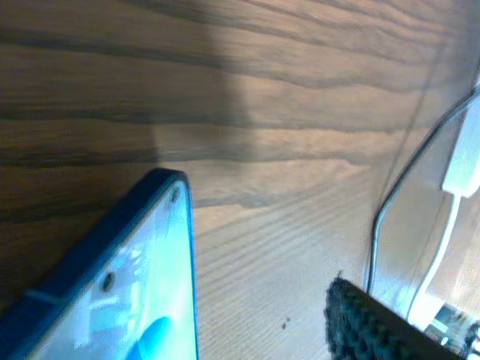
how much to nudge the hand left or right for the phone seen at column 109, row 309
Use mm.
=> left: 20 millimetres
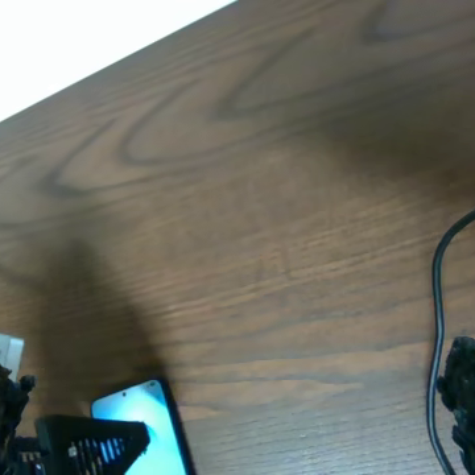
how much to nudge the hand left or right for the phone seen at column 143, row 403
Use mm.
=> left: 58 millimetres
